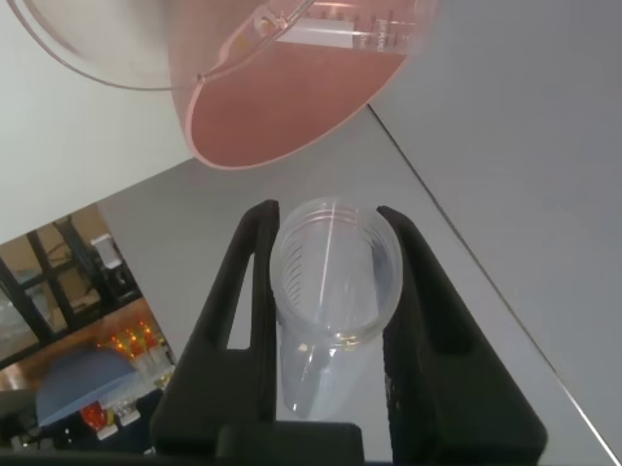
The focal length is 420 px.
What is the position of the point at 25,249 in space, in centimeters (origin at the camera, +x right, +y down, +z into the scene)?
(-71.8, 4.1, 101.4)

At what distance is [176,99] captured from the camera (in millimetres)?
196

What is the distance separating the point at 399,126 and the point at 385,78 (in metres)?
0.145

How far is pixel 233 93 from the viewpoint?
27.2 centimetres

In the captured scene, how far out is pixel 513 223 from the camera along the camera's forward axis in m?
0.350

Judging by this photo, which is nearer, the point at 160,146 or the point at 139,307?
the point at 160,146

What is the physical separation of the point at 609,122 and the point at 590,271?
11.2 cm

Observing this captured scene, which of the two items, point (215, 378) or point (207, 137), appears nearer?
point (215, 378)

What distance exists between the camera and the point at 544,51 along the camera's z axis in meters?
0.259

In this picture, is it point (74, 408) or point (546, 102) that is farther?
point (74, 408)

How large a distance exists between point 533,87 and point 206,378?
28.7 centimetres

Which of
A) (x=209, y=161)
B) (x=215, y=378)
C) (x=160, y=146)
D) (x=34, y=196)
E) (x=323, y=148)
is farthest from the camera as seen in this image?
(x=323, y=148)

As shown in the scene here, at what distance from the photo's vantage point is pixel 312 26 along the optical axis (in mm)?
219

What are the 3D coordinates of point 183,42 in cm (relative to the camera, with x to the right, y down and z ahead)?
(-5.7, -8.5, 18.4)

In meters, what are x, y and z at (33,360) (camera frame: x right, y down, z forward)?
(-0.502, 0.231, 0.727)

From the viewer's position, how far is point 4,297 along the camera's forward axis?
30.83 inches

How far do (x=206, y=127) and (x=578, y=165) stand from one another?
9.24 inches

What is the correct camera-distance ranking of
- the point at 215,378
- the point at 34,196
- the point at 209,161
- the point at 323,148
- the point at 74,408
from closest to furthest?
the point at 215,378 → the point at 209,161 → the point at 34,196 → the point at 323,148 → the point at 74,408

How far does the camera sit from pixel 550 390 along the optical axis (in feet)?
1.305

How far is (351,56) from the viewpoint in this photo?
0.278m

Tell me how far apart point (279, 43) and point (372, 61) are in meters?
0.062

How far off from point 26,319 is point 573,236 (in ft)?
2.798

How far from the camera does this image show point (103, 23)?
206 mm
